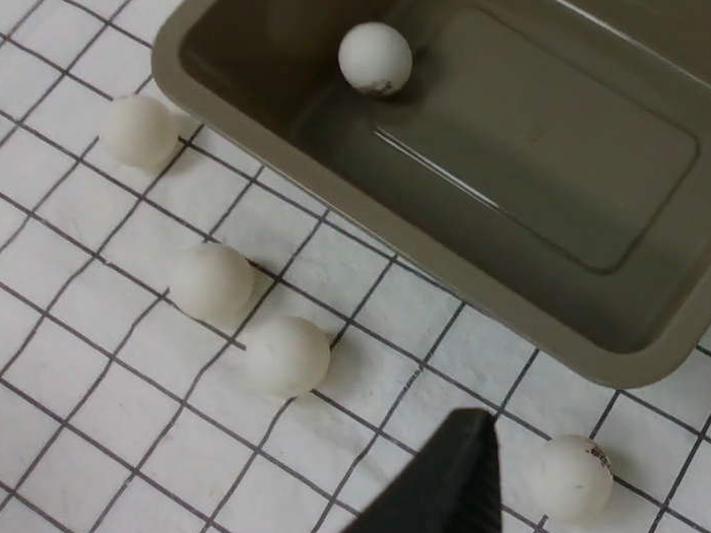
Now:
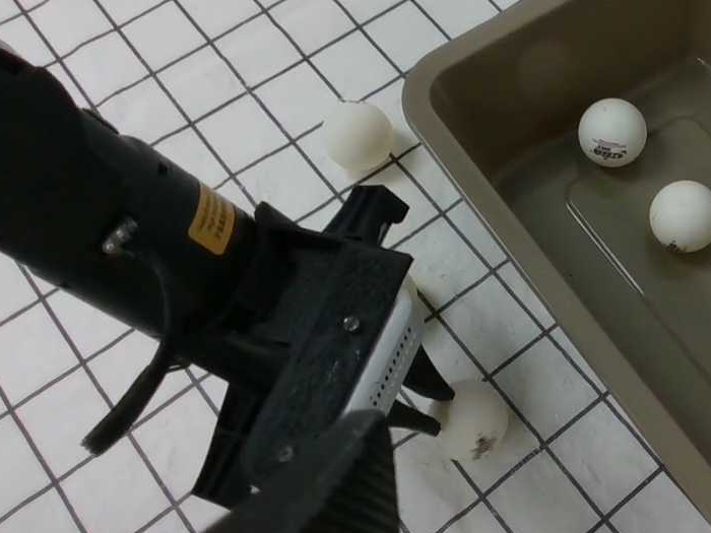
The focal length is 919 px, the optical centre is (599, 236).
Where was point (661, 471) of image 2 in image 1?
[539, 350]
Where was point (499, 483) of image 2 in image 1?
[390, 414]
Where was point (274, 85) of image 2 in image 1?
[42, 110]
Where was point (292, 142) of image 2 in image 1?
[79, 161]
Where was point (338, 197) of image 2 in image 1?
[143, 199]
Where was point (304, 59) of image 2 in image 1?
[63, 74]
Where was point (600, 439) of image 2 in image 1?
[475, 339]
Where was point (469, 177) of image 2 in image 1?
[256, 136]
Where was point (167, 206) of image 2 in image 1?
moved
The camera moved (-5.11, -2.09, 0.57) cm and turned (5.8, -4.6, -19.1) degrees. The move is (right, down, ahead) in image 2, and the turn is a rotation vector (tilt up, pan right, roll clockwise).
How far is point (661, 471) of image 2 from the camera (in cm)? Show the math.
Match in image 1: (539, 350)
Lens distortion: small
With the camera's turn undone = (539, 350) rotated by (-5.8, 4.6, 19.1) degrees = (561, 430)
Shift in x = 561 - 661 = -100 px
Pixels from centre = 561 - 599 = -38 px
Depth = (focal length · move right - pixels from centre · move ahead) / shift = (919 · (-5.11) - (-38) · 0.57) / (-100) = (-4696.09 - (-21.66)) / (-100) = -4674.43 / (-100) = 46.7 cm
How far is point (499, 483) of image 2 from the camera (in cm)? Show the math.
Match in image 1: (390, 414)
Lens distortion: small
With the camera's turn undone = (390, 414) rotated by (-5.8, 4.6, 19.1) degrees = (400, 440)
Shift in x = 400 - 499 = -99 px
Pixels from centre = 400 - 599 = -199 px
Depth = (focal length · move right - pixels from centre · move ahead) / shift = (919 · (-5.11) - (-199) · 0.57) / (-99) = (-4696.09 - (-113.43)) / (-99) = -4582.66 / (-99) = 46.3 cm
